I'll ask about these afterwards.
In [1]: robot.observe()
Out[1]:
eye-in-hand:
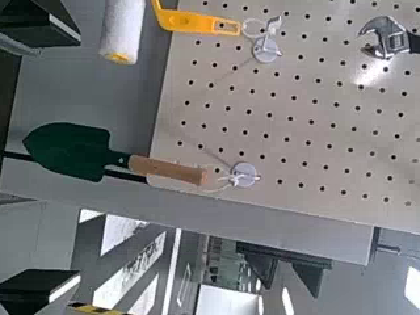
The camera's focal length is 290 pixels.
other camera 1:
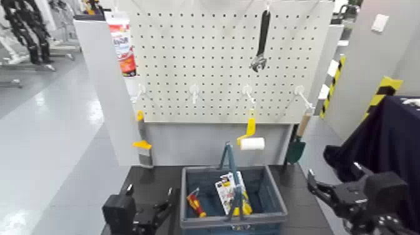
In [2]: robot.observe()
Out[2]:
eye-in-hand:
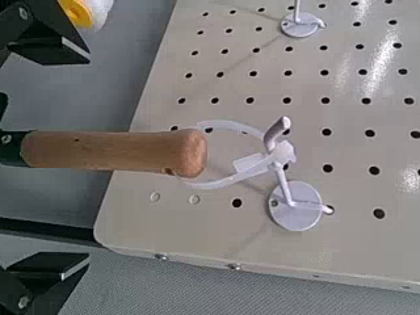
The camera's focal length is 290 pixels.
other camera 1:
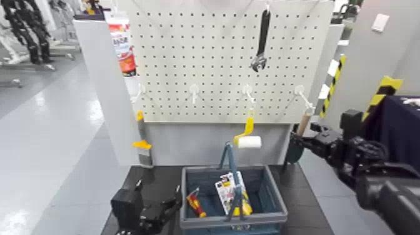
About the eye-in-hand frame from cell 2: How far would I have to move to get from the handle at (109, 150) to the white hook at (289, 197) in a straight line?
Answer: About 0.102 meters, straight-line.
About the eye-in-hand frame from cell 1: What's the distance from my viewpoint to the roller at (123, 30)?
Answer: Its depth is about 0.332 meters.
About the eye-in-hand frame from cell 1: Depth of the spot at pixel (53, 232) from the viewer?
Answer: It's 1.977 meters away.
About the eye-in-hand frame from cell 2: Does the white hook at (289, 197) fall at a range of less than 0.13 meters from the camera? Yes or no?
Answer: no
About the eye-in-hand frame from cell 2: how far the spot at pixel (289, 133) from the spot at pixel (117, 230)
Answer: Best guess: 0.139 meters.
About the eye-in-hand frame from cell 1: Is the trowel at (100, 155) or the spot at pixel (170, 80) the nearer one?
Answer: The trowel at (100, 155), I think.
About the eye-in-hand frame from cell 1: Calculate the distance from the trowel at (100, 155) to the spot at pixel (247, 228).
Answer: Roughly 0.230 meters in a straight line.
